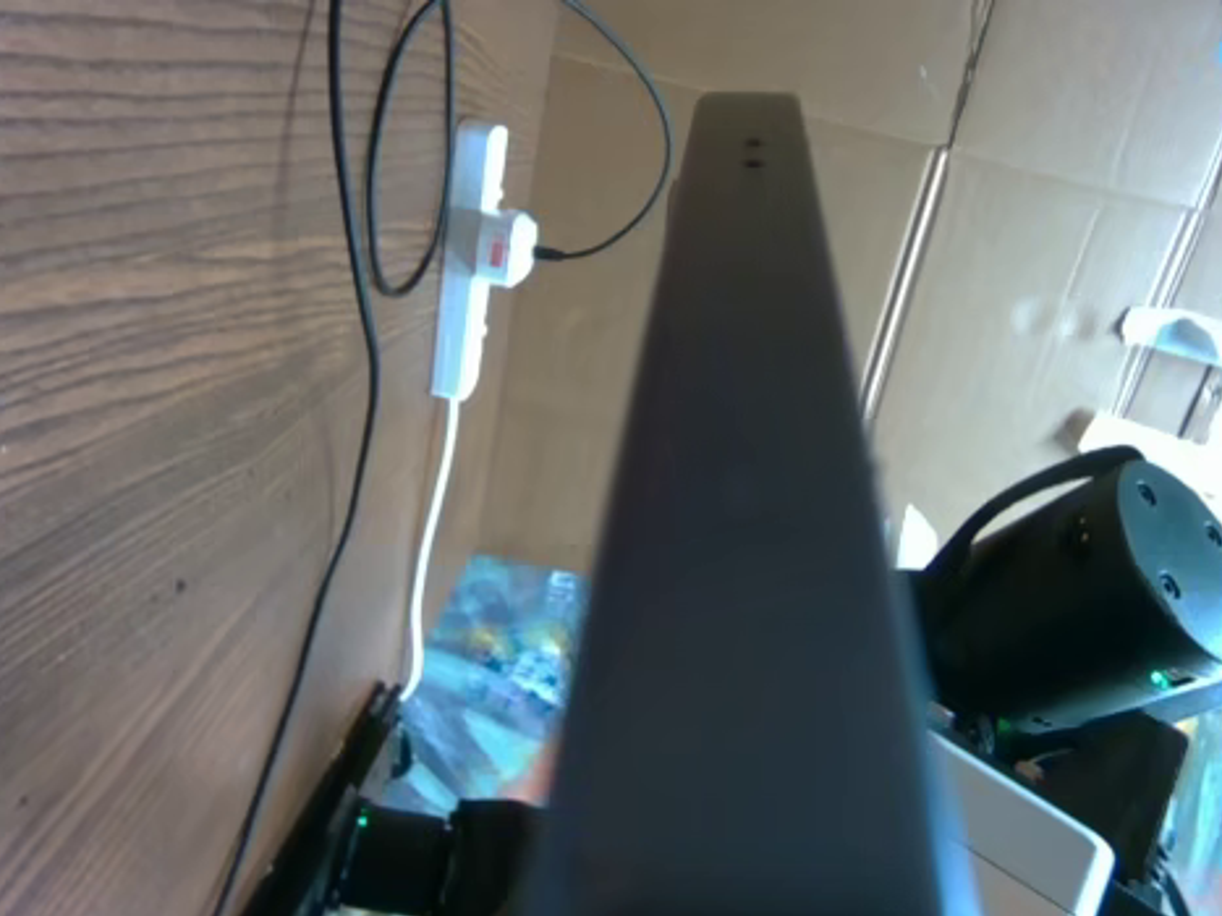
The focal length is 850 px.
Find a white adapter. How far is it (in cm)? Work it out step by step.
Position in the image: (493, 234)
Endpoints: (478, 380), (500, 128)
Apparent span = sqrt((500 - 478)^2 + (380 - 128)^2) = 253 px
True span: about 19.5 cm
Depth = focal length * true span / apparent span = 850 * 19.5 / 253 = 65.5 cm
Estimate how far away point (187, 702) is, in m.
0.35
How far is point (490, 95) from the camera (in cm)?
66.1
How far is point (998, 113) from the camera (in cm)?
92.6
